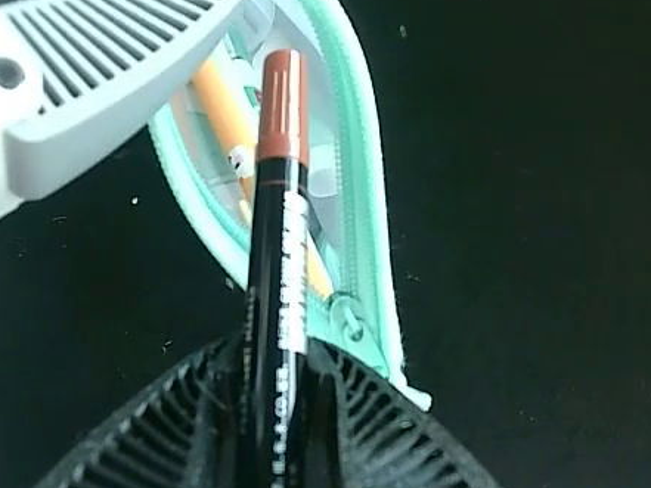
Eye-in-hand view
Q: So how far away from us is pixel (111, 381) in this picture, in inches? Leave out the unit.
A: 11.8
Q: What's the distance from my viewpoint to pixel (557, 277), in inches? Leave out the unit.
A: 14.7
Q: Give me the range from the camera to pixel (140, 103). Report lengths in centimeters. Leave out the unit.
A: 12.4
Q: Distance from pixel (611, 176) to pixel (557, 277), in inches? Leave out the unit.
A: 2.9
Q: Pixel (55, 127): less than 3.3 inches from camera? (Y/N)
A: N
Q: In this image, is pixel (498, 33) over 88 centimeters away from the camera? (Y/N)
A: N
